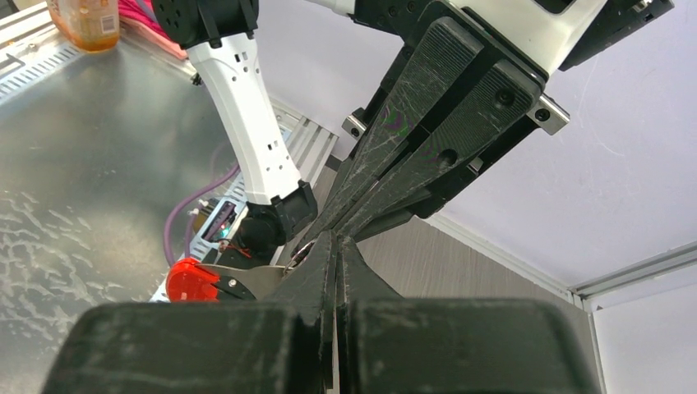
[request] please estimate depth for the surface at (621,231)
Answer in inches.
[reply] 29.1 inches
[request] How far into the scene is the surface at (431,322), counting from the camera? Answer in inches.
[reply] 1.3 inches
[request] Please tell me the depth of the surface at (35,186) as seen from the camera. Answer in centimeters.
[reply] 47.6 centimeters
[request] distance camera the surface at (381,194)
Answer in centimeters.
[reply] 16.0 centimeters
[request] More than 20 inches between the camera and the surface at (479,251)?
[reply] yes
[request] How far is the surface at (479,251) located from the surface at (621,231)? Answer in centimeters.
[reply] 29.2 centimeters
